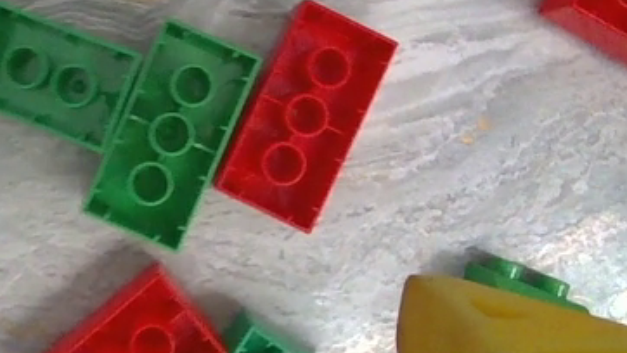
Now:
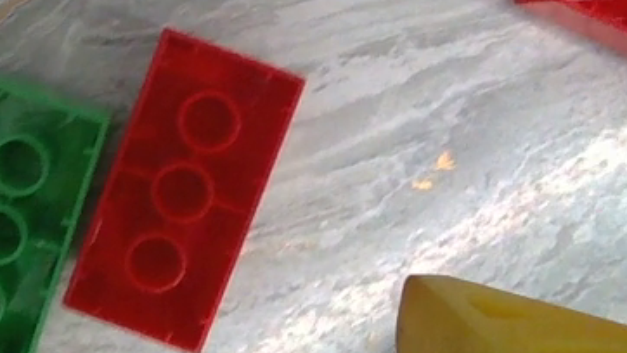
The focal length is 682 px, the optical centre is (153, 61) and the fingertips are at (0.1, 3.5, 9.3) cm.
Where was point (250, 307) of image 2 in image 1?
[335, 221]
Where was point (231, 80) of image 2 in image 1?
[347, 39]
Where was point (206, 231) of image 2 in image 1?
[320, 145]
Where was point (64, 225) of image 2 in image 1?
[222, 130]
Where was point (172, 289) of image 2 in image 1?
[294, 184]
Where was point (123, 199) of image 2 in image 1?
[263, 118]
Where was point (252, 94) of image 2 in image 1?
[361, 50]
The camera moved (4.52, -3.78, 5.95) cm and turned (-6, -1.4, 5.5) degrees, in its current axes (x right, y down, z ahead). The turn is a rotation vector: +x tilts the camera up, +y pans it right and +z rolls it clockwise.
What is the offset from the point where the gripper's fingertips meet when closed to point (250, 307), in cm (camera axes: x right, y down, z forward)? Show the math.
Same point in image 1: (335, 221)
Lens distortion: small
Corrected for the turn = (335, 221) rotated by (6, 1.4, -5.5) degrees = (361, 130)
Disparity in y = 130 − 307 = -177 px
Pixels from centre = 130 − 61 = 69 px
Depth = (focal length × move down − pixels from centre × move ahead) / disparity = (682 × (-3.78) − 69 × 5.95) / (-177) = (-2577.96 − 410.55) / (-177) = -2988.51 / (-177) = 16.9 cm
Right of the camera = (x − centre x) × depth / focal length = (250 − 153) × 16.9 / 682 = 2.4 cm
Down from the camera = (y − centre y) × depth / focal length = (307 − 61) × 16.9 / 682 = 6.1 cm
From the fingertips = (right, down, depth) − fingertips = (2.4, 6.1, 16.9) − (0.1, 3.5, 9.3) = (2.3, 2.6, 7.6) cm
If I closed now, would that point be between the fingertips? no
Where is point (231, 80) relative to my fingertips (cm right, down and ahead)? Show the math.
Same point in image 1: (347, 39)
Lens distortion: small
Corrected for the turn = (347, 39) rotated by (6, 1.4, -5.5) degrees = (361, -53)
Disparity in y = -53 − 80 = -133 px
Pixels from centre = -53 − 61 = -114 px
Depth = (focal length × move down − pixels from centre × move ahead) / disparity = (682 × (-3.78) − (-114) × 5.95) / (-133) = (-2577.96 − (-678.3)) / (-133) = -1899.66 / (-133) = 14.3 cm
Right of the camera = (x − centre x) × depth / focal length = (231 − 153) × 14.3 / 682 = 1.6 cm
Down from the camera = (y − centre y) × depth / focal length = (80 − 61) × 14.3 / 682 = 0.4 cm
From the fingertips = (right, down, depth) − fingertips = (1.6, 0.4, 14.3) − (0.1, 3.5, 9.3) = (1.5, -3.1, 5.0) cm
If I closed now, would that point be between the fingertips? no
